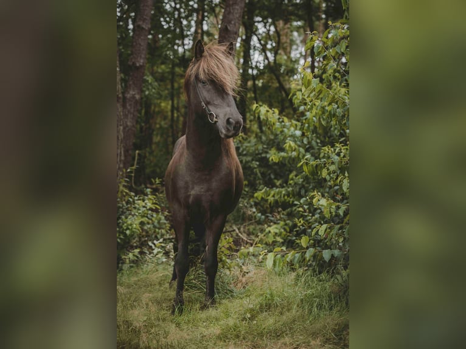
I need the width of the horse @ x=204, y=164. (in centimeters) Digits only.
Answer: 45
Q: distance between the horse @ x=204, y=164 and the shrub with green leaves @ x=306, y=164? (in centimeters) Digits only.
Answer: 66
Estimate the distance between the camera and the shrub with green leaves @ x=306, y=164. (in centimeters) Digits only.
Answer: 399
